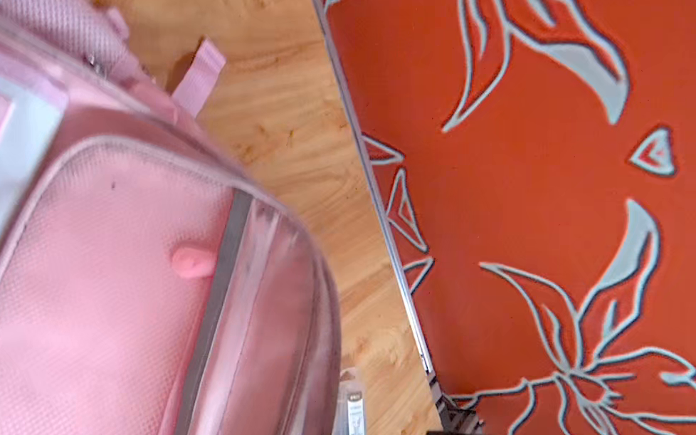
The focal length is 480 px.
The estimated distance from the surface at (154, 42) to the surface at (389, 21) is 0.32 metres.
The estimated distance from the surface at (53, 397) to the surface at (652, 160) is 0.54 metres.
The estimated distance from the surface at (337, 170) to the surface at (472, 119) is 0.17 metres.
The photo places the surface at (389, 21) at a depth of 0.62 metres.
Seen from the camera, the surface at (53, 397) lies at a depth of 0.19 metres.
In terms of distance to the camera, between the surface at (652, 160) and the surface at (154, 42) the larger belongs to the surface at (652, 160).
Along the camera's viewing axis, the surface at (472, 119) is 0.60 metres out.
In this image, the depth of the surface at (337, 170) is roughly 0.55 metres.
